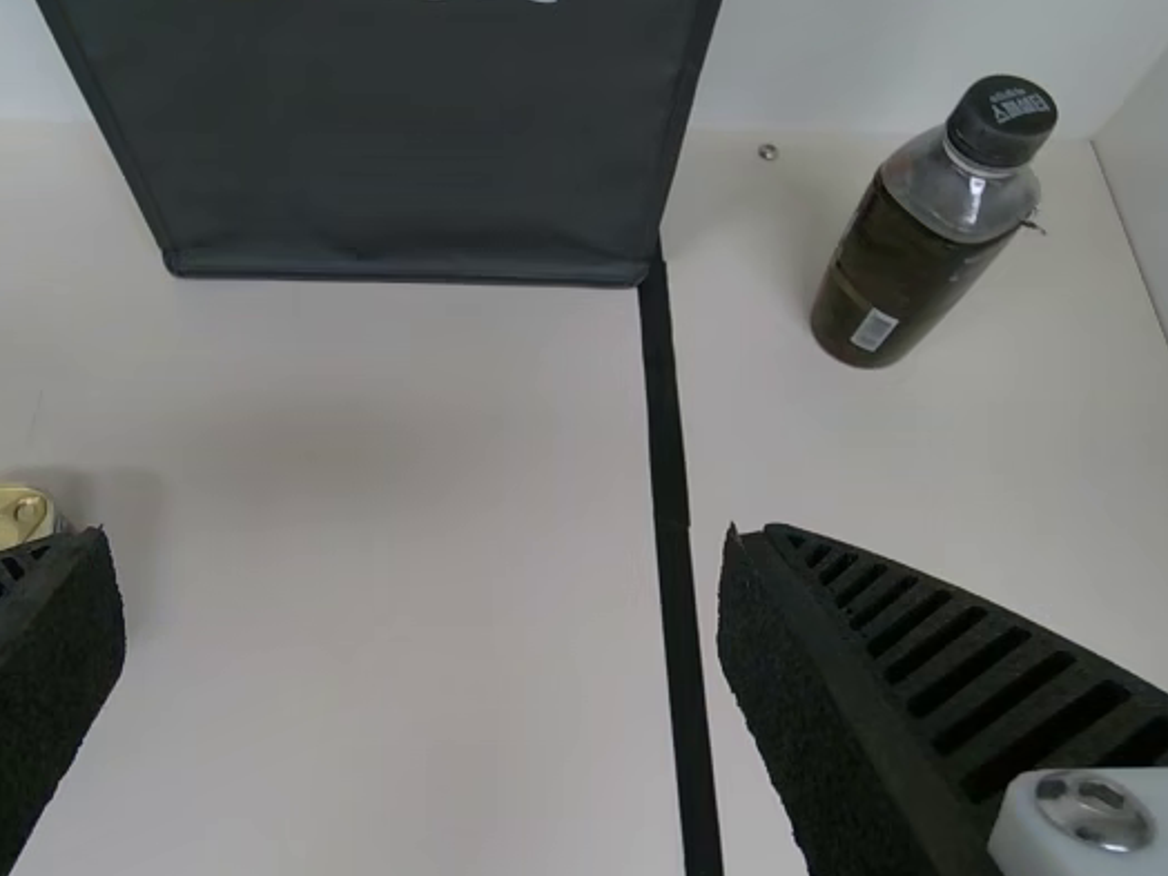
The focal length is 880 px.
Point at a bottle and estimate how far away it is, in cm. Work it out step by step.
Location: (955, 195)
Edges: (823, 344), (1042, 92)
Apparent span = √((1042 − 823)² + (344 − 92)²) = 334 px
Real span ≈ 16.4 cm
Depth = focal length × real span / apparent span = 880 × 16.4 / 334 = 43.2 cm
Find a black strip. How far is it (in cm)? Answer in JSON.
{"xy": [656, 335], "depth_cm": 52.3}
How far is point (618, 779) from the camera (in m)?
0.414
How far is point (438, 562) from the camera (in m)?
0.461
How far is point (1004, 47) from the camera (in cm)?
53.5
